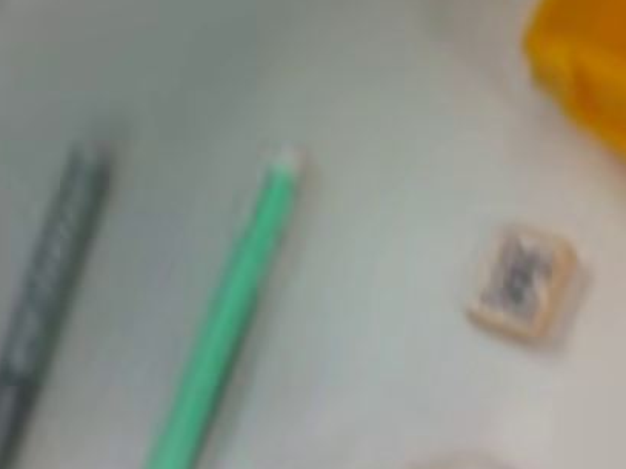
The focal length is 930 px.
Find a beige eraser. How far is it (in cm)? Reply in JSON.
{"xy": [522, 294], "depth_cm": 28.3}
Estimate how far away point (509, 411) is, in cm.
27.5
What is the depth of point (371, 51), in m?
0.329
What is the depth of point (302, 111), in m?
0.325
